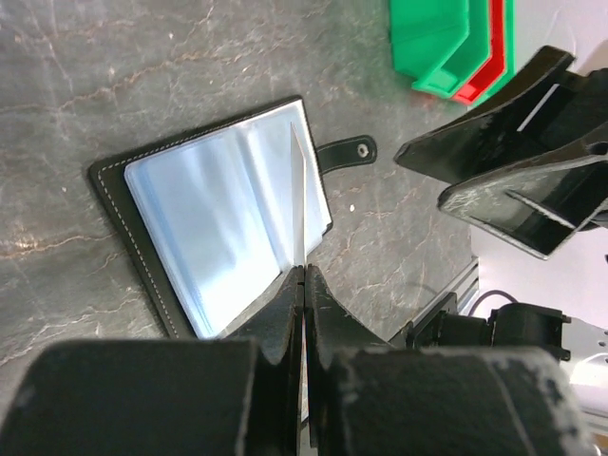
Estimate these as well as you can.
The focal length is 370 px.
**How far back is pixel (558,131) relative to pixel (60,214), as seen by the camera, in metres?**
0.081 meters

**Give me the depth of pixel (404,127). Give it in metres.**
0.430 meters

**Based on this photo, what's the distance between pixel (404,127) and pixel (558,131), in metres?**
0.219 meters

**At what distance from the camera does pixel (83,158) appear, in metres?**
0.149 meters

**Any idea how far pixel (528,272) is from pixel (441,59), in metres?**
0.527 meters

**Give me the depth of pixel (441,59). Give it in metres.**
0.364 meters

